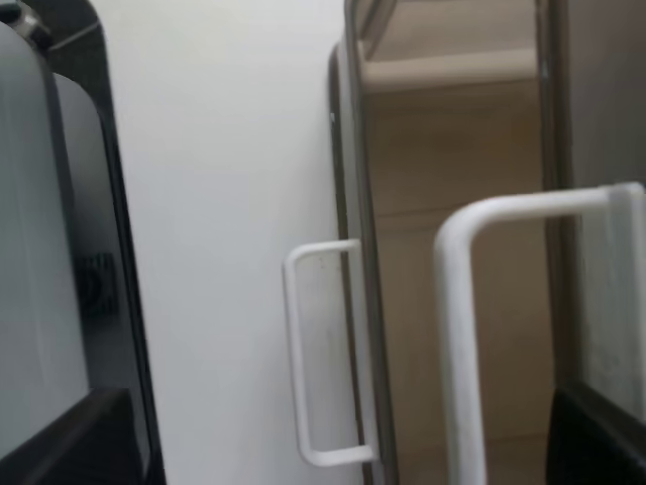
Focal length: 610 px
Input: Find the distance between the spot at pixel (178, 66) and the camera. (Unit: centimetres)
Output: 32.1
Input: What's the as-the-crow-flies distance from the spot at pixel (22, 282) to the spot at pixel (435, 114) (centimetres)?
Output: 33.8
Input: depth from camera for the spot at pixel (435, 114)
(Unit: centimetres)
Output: 33.0
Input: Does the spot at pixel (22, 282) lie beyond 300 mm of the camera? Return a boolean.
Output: true
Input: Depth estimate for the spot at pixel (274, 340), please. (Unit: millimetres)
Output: 327
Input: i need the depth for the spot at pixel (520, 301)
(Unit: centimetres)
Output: 33.7
